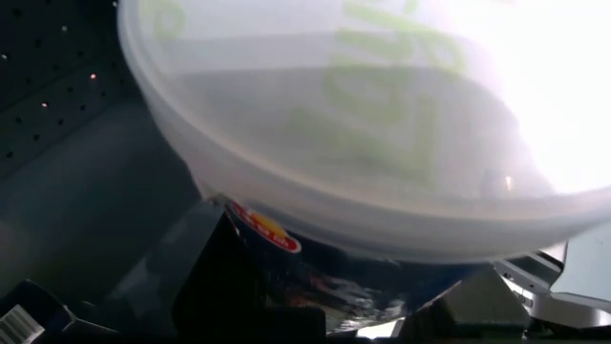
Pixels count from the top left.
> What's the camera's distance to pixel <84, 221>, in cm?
Approximately 26.7 centimeters.
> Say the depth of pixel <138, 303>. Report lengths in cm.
Depth: 23.7 centimeters.
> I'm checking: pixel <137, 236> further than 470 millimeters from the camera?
No
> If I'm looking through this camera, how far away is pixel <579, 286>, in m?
About 0.423 meters.
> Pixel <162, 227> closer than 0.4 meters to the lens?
Yes
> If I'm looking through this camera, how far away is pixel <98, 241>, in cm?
25.9 centimeters or so.
